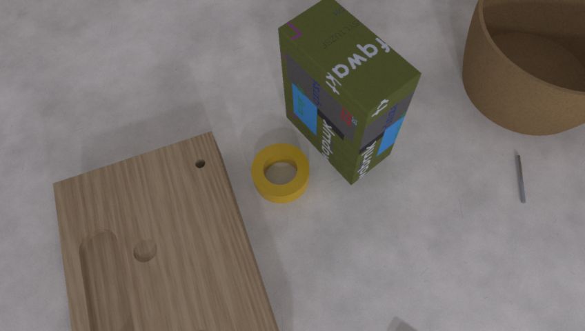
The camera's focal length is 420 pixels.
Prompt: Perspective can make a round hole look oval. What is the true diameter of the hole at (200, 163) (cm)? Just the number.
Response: 0.9

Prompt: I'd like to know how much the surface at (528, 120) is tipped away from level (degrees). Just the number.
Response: 79

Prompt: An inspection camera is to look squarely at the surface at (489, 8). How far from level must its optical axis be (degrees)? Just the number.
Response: 9

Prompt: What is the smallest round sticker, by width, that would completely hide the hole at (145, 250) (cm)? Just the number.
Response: 1.9

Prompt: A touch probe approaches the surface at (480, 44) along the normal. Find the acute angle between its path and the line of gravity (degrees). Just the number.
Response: 86

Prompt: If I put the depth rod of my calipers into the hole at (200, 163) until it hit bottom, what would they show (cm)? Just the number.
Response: 1.2

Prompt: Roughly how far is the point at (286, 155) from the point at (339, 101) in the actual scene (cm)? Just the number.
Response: 10.6

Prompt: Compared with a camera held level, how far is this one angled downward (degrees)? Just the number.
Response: 65

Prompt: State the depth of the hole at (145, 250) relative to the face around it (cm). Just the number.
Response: 0.3

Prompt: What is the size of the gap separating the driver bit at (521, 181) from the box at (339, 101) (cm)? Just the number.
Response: 12.0

